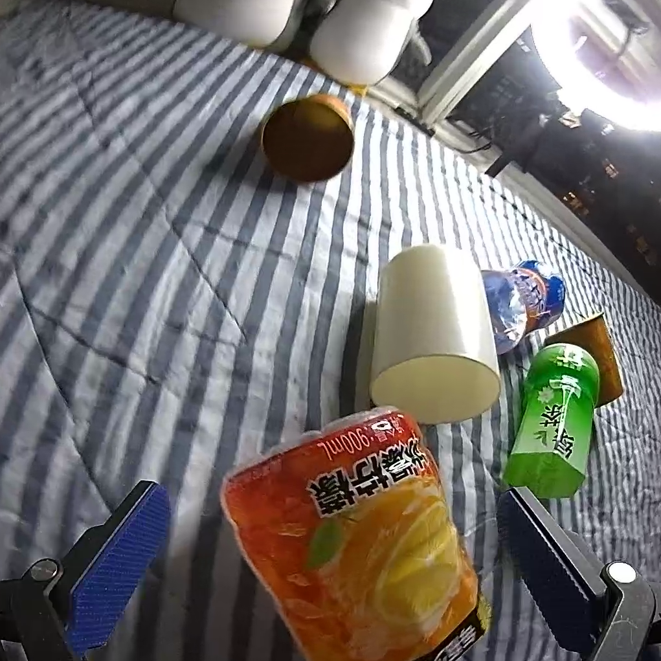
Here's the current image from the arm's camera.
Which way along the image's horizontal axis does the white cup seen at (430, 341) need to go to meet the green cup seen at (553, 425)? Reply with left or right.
right
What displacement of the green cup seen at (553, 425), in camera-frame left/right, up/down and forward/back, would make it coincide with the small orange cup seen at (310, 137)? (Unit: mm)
172mm to the left, 220mm up and 28mm forward
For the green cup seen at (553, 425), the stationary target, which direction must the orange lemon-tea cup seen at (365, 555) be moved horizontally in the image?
right
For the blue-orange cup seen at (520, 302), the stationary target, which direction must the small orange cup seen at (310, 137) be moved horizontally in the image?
right
